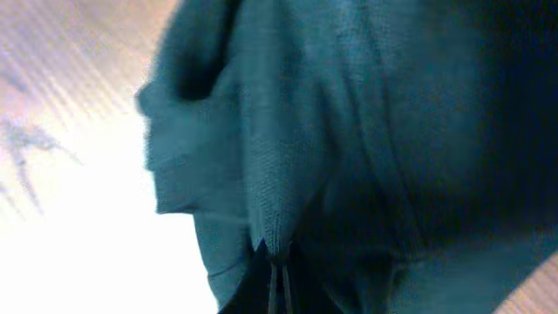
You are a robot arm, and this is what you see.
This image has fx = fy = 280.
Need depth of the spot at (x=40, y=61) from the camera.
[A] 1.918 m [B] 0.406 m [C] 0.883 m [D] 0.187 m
[D]

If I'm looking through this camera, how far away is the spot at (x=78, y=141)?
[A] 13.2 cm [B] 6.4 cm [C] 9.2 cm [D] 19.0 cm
[D]

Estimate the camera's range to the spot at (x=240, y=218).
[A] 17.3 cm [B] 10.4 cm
[A]

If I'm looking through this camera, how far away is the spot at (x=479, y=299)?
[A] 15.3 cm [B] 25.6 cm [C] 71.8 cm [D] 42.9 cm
[A]

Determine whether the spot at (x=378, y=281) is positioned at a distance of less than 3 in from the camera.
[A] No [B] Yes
[A]

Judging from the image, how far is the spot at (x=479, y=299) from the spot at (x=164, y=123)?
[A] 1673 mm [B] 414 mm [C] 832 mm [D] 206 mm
[D]

